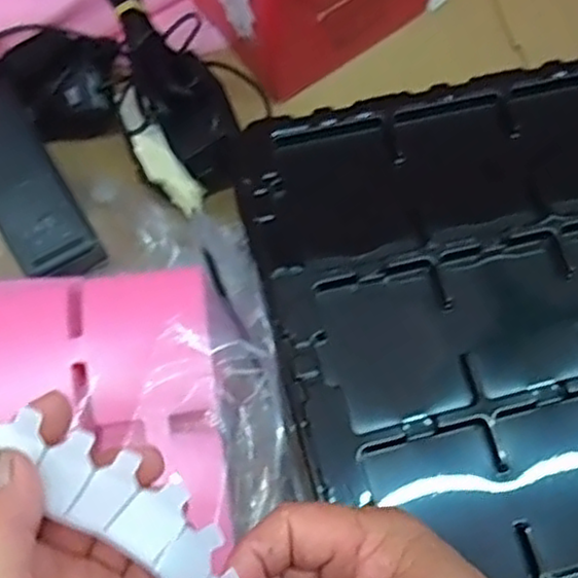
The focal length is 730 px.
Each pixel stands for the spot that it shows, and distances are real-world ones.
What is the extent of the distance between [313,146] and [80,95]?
0.173 meters

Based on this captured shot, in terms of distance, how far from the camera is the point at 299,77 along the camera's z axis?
572 mm

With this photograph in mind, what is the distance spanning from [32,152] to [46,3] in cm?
14.3

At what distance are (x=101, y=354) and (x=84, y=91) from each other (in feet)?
0.673

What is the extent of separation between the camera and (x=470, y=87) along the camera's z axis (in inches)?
19.94

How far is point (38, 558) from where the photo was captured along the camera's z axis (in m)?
0.262

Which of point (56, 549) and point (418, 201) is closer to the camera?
point (56, 549)

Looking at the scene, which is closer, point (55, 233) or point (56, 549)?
point (56, 549)

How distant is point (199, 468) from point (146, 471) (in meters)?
0.167

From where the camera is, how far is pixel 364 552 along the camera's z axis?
0.852 ft

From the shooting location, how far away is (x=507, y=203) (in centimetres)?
48.6

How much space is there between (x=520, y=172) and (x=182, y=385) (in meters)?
0.263

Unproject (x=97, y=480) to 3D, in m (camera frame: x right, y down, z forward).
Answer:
(-0.066, 0.067, 0.251)

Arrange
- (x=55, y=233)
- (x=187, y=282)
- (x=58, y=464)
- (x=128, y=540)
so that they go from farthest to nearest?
1. (x=55, y=233)
2. (x=187, y=282)
3. (x=58, y=464)
4. (x=128, y=540)

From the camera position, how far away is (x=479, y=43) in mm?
609

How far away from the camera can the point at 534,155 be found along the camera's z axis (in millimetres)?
492

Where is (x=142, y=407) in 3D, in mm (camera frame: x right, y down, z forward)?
(-83, 69, 419)

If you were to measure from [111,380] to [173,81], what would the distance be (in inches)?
7.99

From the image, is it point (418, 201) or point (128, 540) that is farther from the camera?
point (418, 201)

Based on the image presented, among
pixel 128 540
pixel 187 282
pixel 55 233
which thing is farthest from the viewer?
pixel 55 233

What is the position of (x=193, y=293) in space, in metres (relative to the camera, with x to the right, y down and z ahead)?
(-0.057, 0.004, 0.446)

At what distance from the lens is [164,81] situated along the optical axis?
1.637 feet

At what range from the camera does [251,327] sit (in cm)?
46.8
